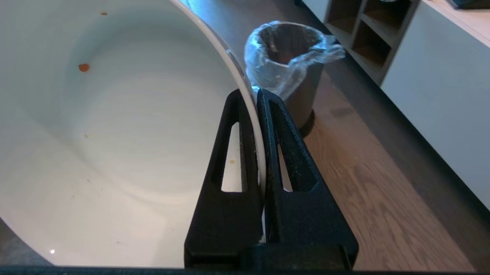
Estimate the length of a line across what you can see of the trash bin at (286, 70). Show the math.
True span ≈ 23.0 cm
Endpoints: (245, 51), (317, 85)
Span in the image = sqrt((317 - 245)^2 + (85 - 51)^2) = 80 px
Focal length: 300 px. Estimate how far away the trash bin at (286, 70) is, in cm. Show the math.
Depth = focal length * true span / span in the image = 300 * 23.0 / 80 = 86.2 cm
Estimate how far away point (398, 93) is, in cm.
98.1
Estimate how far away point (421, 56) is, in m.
0.857
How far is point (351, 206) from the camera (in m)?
0.830
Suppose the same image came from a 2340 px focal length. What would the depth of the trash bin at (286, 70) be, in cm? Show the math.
Depth = focal length * true span / span in the image = 2340 * 23.0 / 80 = 672.8 cm
